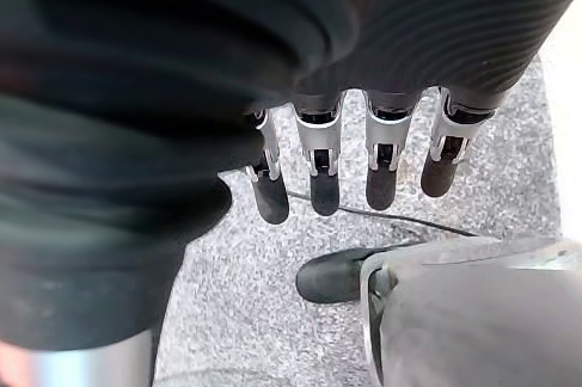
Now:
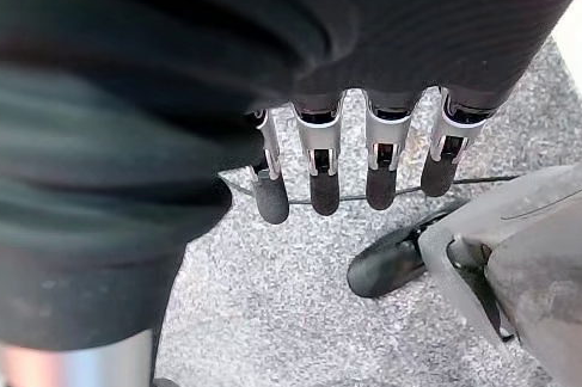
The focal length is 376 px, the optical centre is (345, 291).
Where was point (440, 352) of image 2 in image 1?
[358, 376]
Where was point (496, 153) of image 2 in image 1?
[469, 212]
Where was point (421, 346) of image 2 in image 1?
[343, 364]
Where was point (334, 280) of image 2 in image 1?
[284, 273]
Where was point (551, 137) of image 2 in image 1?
[520, 216]
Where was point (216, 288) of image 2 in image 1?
hidden
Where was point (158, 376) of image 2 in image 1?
hidden
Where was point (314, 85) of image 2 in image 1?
on the gripper
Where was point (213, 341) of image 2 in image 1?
hidden
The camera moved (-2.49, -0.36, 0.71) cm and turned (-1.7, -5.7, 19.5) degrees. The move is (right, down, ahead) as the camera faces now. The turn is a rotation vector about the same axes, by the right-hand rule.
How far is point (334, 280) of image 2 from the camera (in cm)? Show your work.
In image 1: (284, 273)
Lens distortion: small
With the camera's turn undone = (284, 273) rotated by (1.7, 5.7, -19.5) degrees = (317, 277)
Parallax in x = 317 - 334 = -17 px
Pixels from centre = 317 - 345 = -28 px
Depth = (focal length · move right - pixels from centre · move ahead) / parallax = (376 · (-2.49) - (-28) · 0.71) / (-17) = (-936.24 - (-19.88)) / (-17) = -916.36 / (-17) = 53.9 cm
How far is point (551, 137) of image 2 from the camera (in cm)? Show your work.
In image 1: (520, 216)
Lens distortion: small
With the camera's turn undone = (520, 216) rotated by (1.7, 5.7, -19.5) degrees = (529, 136)
Parallax in x = 529 - 551 = -22 px
Pixels from centre = 529 - 345 = 184 px
Depth = (focal length · move right - pixels from centre · move ahead) / parallax = (376 · (-2.49) - 184 · 0.71) / (-22) = (-936.24 - 130.64) / (-22) = -1066.88 / (-22) = 48.5 cm
